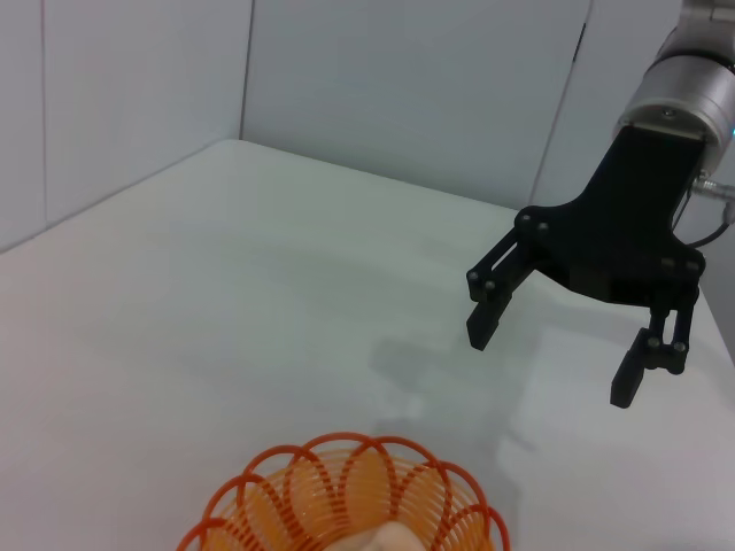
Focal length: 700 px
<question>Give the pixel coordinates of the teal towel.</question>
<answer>not in this picture</answer>
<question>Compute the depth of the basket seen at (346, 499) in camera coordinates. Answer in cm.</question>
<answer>35.1</answer>
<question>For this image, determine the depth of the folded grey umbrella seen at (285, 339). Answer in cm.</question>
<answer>no folded grey umbrella visible</answer>
